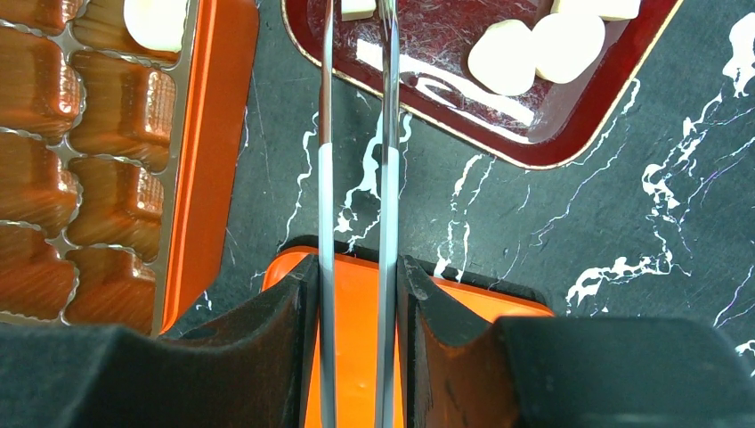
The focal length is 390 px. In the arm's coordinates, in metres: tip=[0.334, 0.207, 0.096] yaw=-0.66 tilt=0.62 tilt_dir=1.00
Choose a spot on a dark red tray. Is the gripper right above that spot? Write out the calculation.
Dark red tray: at (536, 128)
Going straight down, the gripper lands at: (370, 212)
Error right in the image: about 0.091 m
Error up in the image: about 0.049 m
Image right, in the arm's axes = (cos(yaw), sin(yaw)) = (cos(-0.66), sin(-0.66)) = (0.790, -0.613)
Image up, in the arm's axes = (-sin(yaw), cos(yaw)) = (0.613, 0.790)
Move = error right * image right + error up * image up = 0.091 * (0.790, -0.613) + 0.049 * (0.613, 0.790) = (0.102, -0.017) m
Goal = tip + move = (0.334, 0.207) + (0.102, -0.017) = (0.436, 0.190) m
Distance to move = sqrt(0.102^2 + (-0.017)^2) = 0.103 m
Lined up (within 0.02 m)? 0.103 >= 0.02, so no
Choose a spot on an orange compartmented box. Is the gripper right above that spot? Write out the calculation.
Orange compartmented box: at (121, 113)
Going straight down, the gripper lands at: (370, 212)
Error right in the image: about -0.118 m
Error up in the image: about 0.057 m
Image right, in the arm's axes = (cos(yaw), sin(yaw)) = (cos(-0.66), sin(-0.66)) = (0.790, -0.613)
Image up, in the arm's axes = (-sin(yaw), cos(yaw)) = (0.613, 0.790)
Move = error right * image right + error up * image up = -0.118 * (0.790, -0.613) + 0.057 * (0.613, 0.790) = (-0.058, 0.117) m
Goal = tip + move = (0.334, 0.207) + (-0.058, 0.117) = (0.276, 0.324) m
Distance to move = sqrt((-0.058)^2 + 0.117^2) = 0.131 m
Lined up (within 0.02 m)? 0.131 >= 0.02, so no
